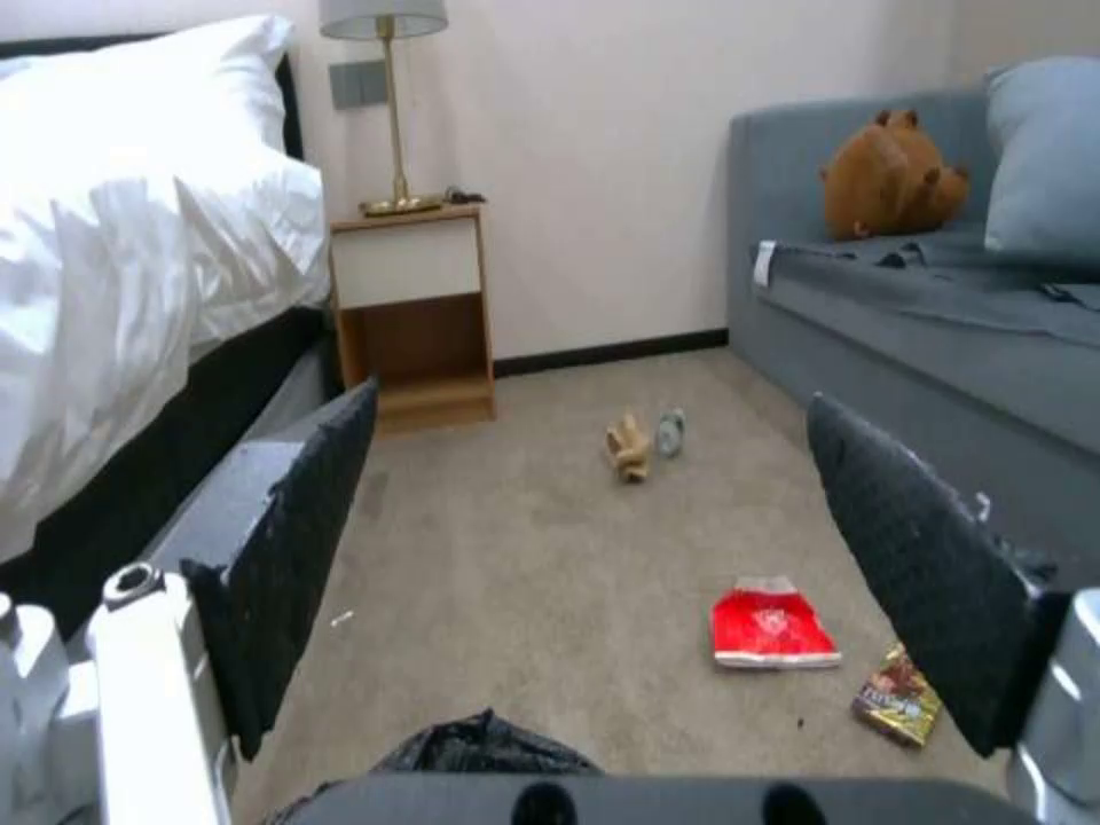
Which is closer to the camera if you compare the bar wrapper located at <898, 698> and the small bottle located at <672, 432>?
Should be the bar wrapper.
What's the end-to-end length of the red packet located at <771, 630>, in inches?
That's around 6 inches.
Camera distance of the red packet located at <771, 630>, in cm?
Close to 77 centimetres.
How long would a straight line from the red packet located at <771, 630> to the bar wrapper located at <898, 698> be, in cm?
Roughly 16 centimetres.
